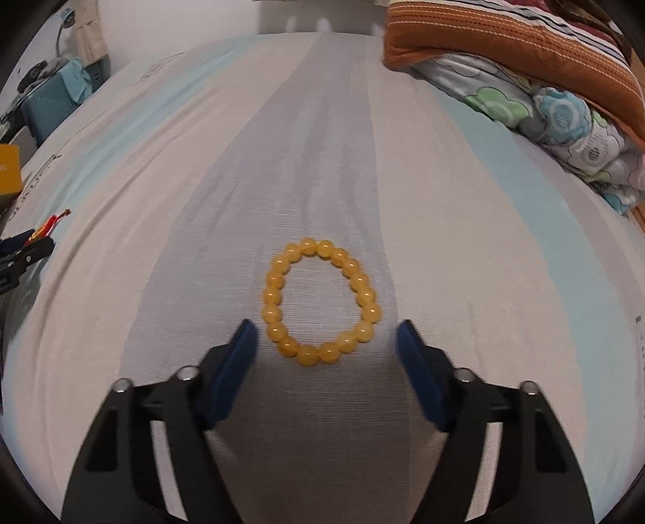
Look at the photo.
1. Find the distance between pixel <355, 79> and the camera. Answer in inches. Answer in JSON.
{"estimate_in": 14.3}
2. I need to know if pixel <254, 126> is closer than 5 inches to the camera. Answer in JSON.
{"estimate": false}
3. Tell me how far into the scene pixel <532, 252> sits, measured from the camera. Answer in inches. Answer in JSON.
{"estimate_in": 6.4}
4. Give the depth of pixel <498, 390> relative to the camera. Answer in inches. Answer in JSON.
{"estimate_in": 2.5}
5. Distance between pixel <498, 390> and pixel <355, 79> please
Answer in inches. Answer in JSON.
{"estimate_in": 19.1}
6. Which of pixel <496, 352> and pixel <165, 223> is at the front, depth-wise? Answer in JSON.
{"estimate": "pixel <496, 352>"}
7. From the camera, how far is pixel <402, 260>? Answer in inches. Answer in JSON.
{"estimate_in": 5.7}
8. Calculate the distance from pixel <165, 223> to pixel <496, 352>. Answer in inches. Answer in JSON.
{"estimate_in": 9.0}
